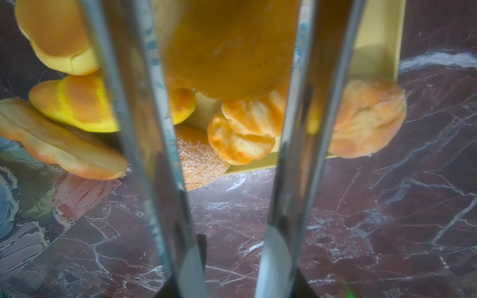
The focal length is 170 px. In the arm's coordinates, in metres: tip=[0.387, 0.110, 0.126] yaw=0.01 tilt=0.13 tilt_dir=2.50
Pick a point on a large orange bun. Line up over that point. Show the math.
Large orange bun: at (60, 146)
Going straight down, the gripper lands at: (245, 154)
Error right in the image: about -0.141 m
Error up in the image: about 0.034 m
Image right, in the arm's axes = (cos(yaw), sin(yaw)) = (cos(0.01), sin(0.01)) = (1.000, 0.010)
Image up, in the arm's axes = (-sin(yaw), cos(yaw)) = (-0.010, 1.000)
Move = error right * image right + error up * image up = -0.141 * (1.000, 0.010) + 0.034 * (-0.010, 1.000) = (-0.141, 0.033) m
New position = tip + move = (0.387, 0.110) + (-0.141, 0.033) = (0.246, 0.143) m
Length of the move = sqrt((-0.141)^2 + 0.033^2) = 0.145 m
Lined up before moving (within 0.02 m)? 0.145 >= 0.02, so no
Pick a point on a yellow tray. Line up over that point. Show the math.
Yellow tray: at (376, 52)
Going straight down, the gripper lands at: (245, 154)
Error right in the image: about 0.109 m
Error up in the image: about 0.099 m
Image right, in the arm's axes = (cos(yaw), sin(yaw)) = (cos(0.01), sin(0.01)) = (1.000, 0.010)
Image up, in the arm's axes = (-sin(yaw), cos(yaw)) = (-0.010, 1.000)
Move = error right * image right + error up * image up = 0.109 * (1.000, 0.010) + 0.099 * (-0.010, 1.000) = (0.108, 0.100) m
New position = tip + move = (0.387, 0.110) + (0.108, 0.100) = (0.495, 0.210) m
Length of the move = sqrt(0.108^2 + 0.100^2) = 0.147 m
Lined up before moving (within 0.02 m)? 0.147 >= 0.02, so no
